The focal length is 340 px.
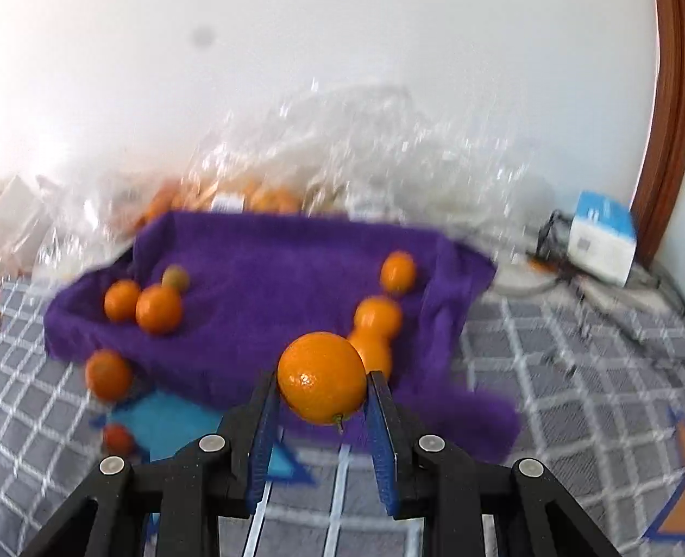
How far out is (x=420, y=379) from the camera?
0.195m

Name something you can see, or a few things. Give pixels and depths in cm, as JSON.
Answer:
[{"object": "grey checked cloth", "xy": [560, 360], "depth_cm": 21.6}]

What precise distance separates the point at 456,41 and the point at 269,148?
0.292 m

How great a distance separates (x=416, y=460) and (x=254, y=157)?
0.426 metres

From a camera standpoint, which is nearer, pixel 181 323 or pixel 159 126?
pixel 181 323

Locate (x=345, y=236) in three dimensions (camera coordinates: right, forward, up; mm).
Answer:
(3, 339, 42)

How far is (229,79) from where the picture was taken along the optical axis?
40.2 centimetres

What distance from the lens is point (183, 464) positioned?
0.208 feet

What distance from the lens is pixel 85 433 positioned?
176mm

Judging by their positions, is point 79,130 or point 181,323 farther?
point 79,130

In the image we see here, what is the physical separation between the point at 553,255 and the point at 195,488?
0.386 meters

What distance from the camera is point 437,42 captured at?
34.4cm

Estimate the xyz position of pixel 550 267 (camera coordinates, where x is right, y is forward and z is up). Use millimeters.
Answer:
(236, 327, 15)

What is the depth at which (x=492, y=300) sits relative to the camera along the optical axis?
11.23 inches

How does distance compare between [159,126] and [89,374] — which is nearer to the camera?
[89,374]

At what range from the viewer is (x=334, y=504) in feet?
0.511

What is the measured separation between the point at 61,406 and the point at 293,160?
1.267 ft

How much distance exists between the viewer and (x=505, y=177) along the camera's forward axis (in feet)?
1.179
